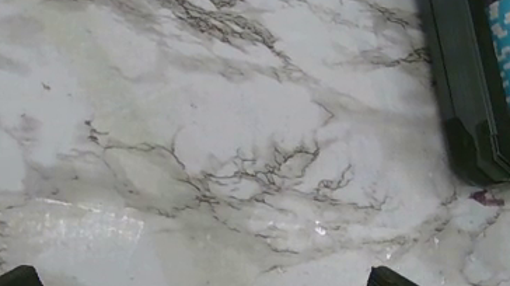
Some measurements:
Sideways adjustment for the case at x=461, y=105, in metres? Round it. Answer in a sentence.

I need to move sideways to line up with the case at x=461, y=105, and the move is 0.16 m right.

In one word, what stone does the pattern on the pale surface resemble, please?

Marble

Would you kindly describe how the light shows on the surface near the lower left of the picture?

There is a bright, shiny reflection on the surface there.

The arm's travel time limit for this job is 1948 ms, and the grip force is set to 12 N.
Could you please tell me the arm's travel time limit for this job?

The arm's travel time limit is 1948 ms.

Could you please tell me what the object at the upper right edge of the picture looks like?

It looks like part of a dark box or tray with a rounded corner.

